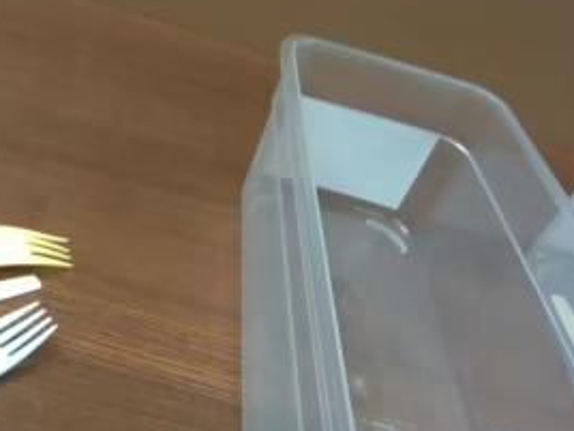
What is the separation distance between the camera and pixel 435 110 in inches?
16.80

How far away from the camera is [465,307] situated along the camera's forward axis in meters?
0.415

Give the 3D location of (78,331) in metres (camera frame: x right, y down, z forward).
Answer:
(-0.095, 0.053, 0.304)

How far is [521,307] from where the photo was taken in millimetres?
386

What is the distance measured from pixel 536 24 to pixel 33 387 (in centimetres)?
50.6

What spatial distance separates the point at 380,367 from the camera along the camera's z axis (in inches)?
14.25

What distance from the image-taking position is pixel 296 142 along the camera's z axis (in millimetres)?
308

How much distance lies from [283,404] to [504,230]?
190 mm

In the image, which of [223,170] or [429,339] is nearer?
[429,339]

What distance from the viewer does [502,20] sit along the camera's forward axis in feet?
1.997

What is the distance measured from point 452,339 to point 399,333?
0.102ft

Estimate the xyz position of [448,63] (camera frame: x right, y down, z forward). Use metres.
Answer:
(0.132, -0.129, 0.631)

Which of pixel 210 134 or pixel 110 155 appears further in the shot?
pixel 210 134

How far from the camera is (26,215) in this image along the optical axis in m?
0.350

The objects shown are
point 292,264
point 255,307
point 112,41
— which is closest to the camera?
point 292,264

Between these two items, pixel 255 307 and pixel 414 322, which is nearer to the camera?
pixel 255 307

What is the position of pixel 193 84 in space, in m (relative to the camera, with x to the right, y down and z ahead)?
(-0.072, -0.100, 0.529)

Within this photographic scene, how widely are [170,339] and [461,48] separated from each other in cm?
41.0

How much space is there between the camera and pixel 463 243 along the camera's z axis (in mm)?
433

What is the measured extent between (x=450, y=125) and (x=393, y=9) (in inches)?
8.10

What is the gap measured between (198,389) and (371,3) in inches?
15.73

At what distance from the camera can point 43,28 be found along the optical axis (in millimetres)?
517

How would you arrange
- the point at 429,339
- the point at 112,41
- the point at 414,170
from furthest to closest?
the point at 112,41, the point at 414,170, the point at 429,339
